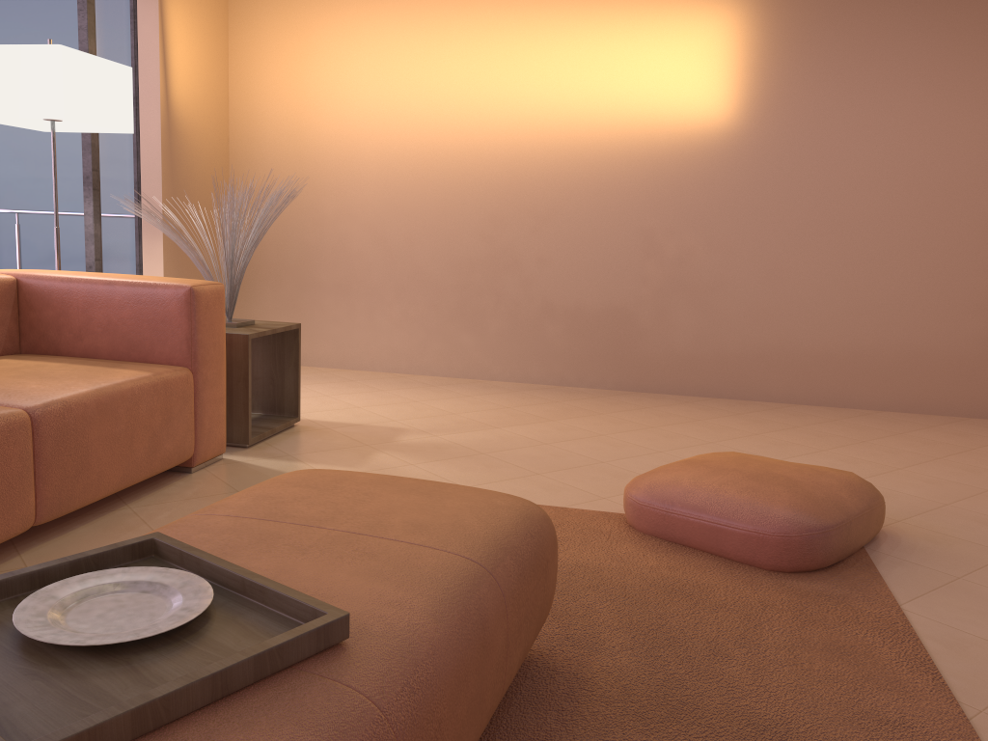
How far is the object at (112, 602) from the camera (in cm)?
112.1
